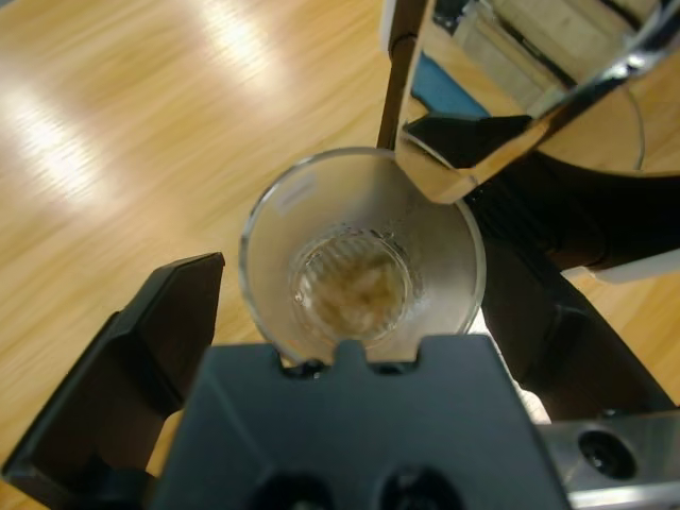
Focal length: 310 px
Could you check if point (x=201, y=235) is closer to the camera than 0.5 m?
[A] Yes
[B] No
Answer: A
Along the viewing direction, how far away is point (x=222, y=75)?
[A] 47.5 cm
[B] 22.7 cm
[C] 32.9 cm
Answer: B
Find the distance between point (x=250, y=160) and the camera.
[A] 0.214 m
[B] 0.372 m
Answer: A
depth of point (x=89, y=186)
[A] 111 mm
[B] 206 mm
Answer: B
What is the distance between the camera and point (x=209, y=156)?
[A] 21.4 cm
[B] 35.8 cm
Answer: A
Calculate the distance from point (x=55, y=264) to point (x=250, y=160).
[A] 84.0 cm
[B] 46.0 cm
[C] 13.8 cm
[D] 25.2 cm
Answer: C
